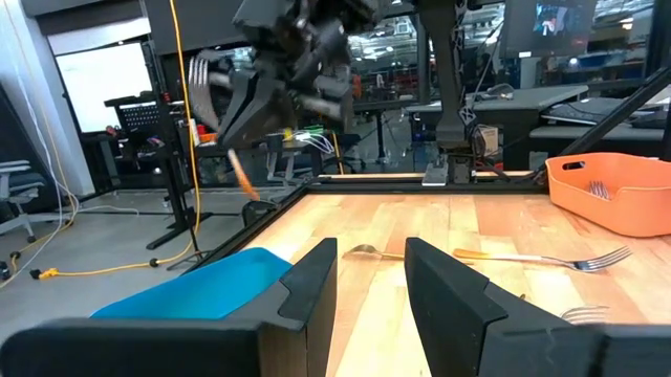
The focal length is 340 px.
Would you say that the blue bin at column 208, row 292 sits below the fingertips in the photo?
yep

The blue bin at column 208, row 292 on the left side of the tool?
yep

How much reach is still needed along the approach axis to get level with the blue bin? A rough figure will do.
25 cm

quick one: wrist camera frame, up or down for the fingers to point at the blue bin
down

